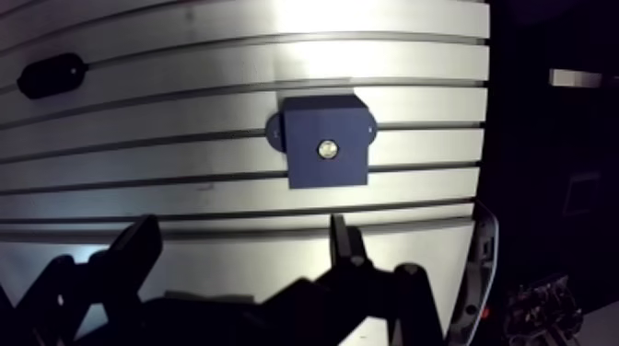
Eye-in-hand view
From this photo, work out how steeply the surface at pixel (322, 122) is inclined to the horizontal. about 2°
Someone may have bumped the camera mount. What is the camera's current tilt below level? about 67°
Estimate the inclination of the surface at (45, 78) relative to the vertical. about 84°
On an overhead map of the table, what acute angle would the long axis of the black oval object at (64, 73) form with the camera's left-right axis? about 1°
